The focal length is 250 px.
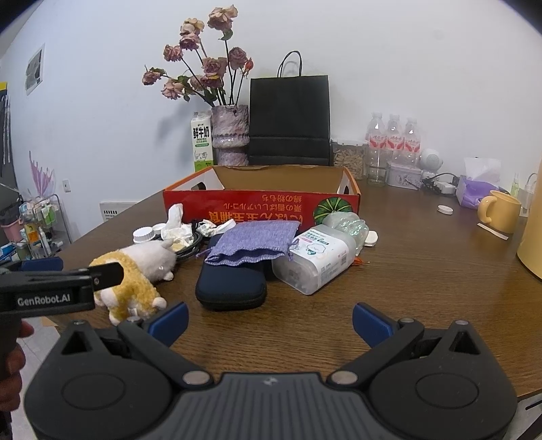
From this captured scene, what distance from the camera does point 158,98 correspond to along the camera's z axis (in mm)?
867

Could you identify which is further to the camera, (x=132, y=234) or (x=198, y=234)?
(x=132, y=234)

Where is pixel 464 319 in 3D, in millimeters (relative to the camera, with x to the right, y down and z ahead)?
(214, 83, 210)

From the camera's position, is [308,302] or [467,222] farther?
[467,222]

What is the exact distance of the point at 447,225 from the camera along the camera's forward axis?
427mm

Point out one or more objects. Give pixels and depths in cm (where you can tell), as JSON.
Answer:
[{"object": "case", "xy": [230, 288], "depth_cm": 24.4}, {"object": "clear wipes pack", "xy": [315, 261]}]

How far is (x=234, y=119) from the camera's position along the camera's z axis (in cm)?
73.9

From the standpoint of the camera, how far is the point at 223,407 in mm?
45

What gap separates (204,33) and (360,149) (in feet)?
2.467

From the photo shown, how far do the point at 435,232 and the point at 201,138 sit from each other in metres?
0.774

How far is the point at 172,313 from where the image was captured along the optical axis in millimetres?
113

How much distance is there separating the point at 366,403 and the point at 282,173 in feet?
1.865

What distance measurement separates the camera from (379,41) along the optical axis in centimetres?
57.8

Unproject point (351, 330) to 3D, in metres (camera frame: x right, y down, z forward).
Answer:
(0.075, 0.081, 0.220)

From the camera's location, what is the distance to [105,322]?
0.225 meters

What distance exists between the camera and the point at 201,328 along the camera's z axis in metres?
0.227

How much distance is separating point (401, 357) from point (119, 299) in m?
0.220

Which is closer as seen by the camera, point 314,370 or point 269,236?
point 314,370
